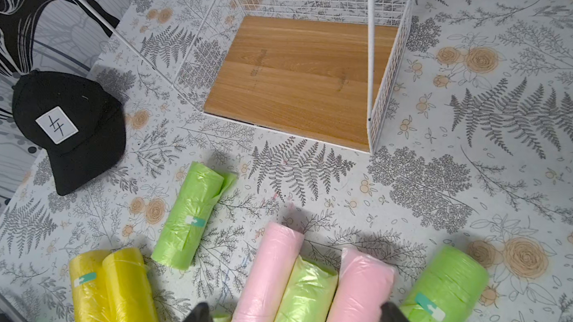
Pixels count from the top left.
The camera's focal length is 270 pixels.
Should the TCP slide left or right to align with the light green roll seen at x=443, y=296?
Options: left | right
right
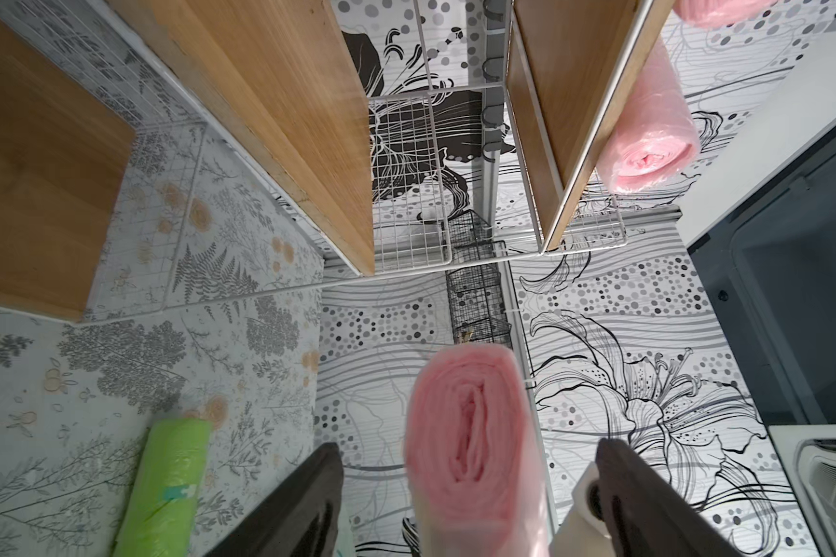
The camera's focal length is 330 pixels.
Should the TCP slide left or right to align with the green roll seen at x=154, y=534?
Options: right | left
left
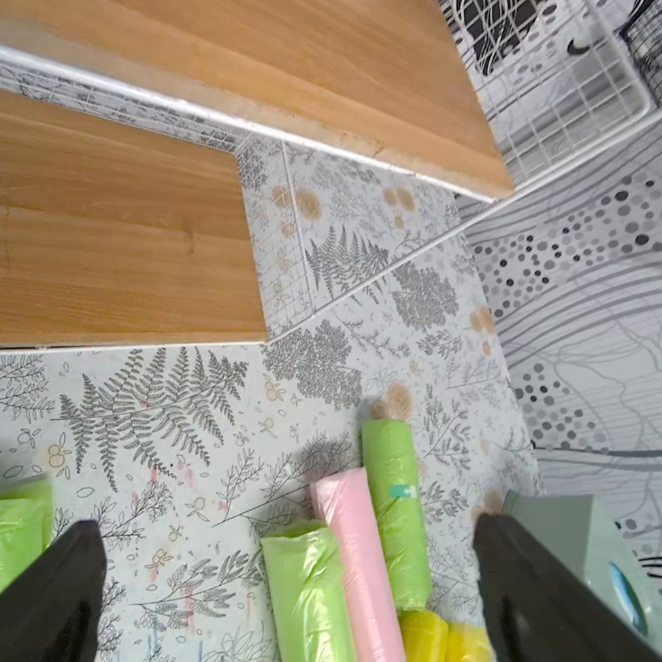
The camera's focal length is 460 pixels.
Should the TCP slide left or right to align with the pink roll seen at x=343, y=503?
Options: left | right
right
